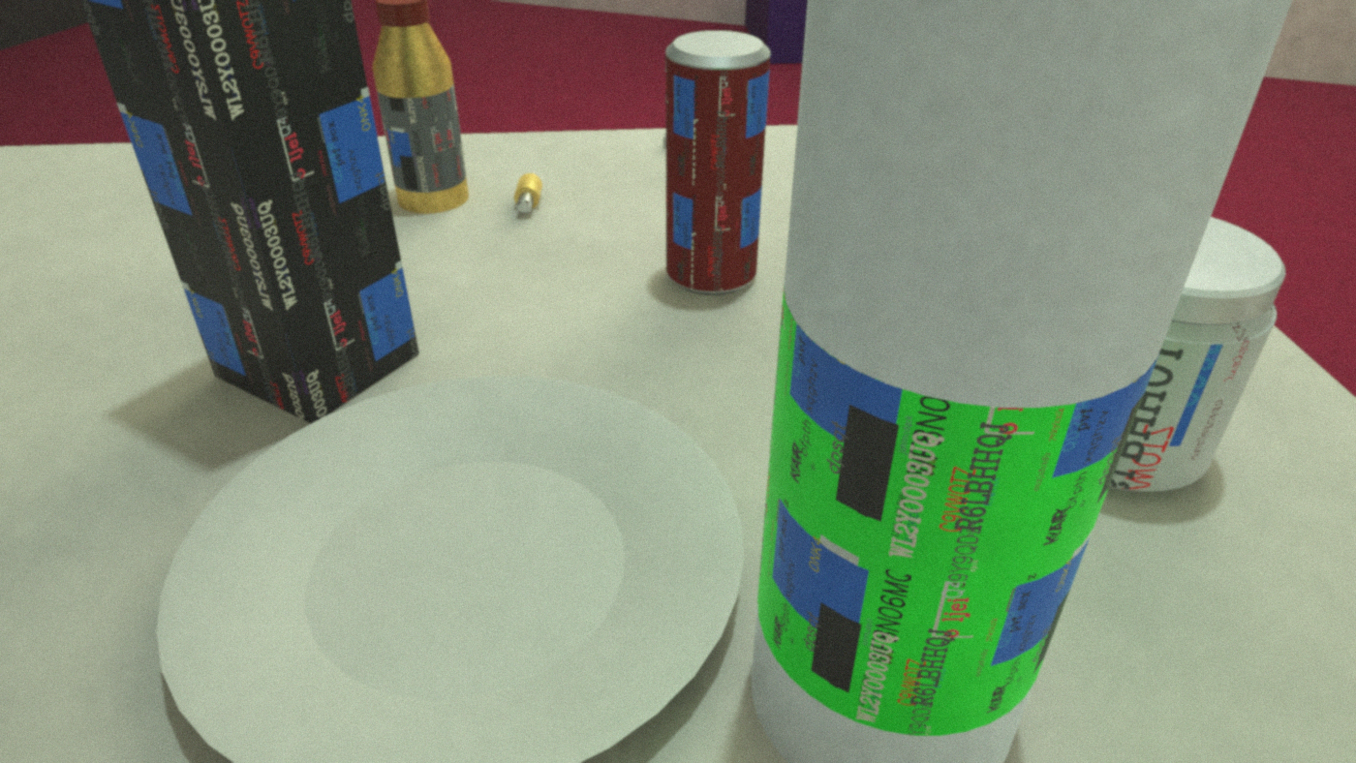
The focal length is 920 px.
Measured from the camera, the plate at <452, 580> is 13.7 inches away.
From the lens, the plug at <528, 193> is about 23.8 inches away.
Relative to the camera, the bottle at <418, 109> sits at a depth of 22.4 inches.
